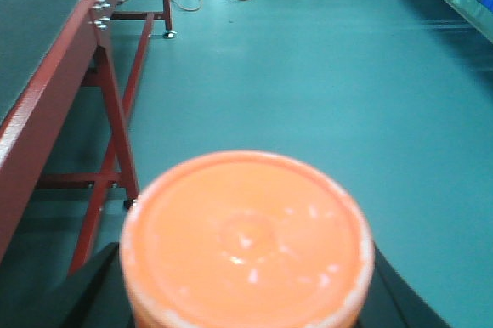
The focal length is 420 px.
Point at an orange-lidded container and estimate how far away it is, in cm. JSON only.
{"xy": [248, 251], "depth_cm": 8.6}
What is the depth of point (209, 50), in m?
2.343
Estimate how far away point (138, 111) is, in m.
1.929
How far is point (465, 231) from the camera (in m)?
1.458
